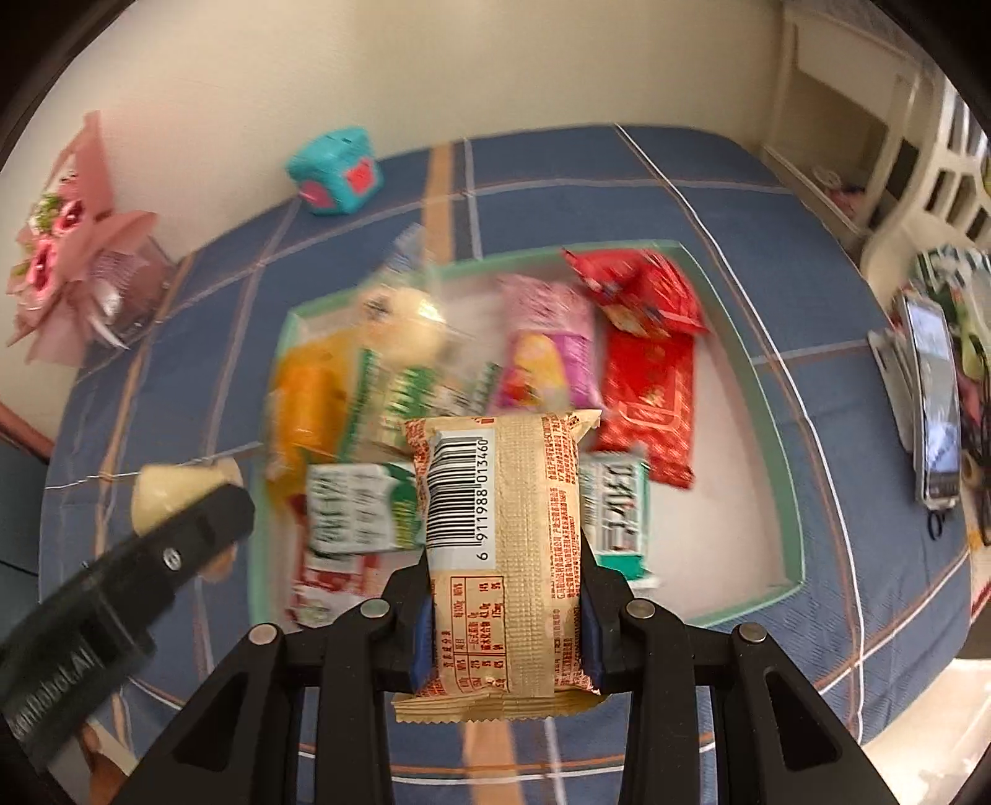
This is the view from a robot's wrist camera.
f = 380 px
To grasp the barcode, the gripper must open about 1.7 centimeters.
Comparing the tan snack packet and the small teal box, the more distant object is the small teal box.
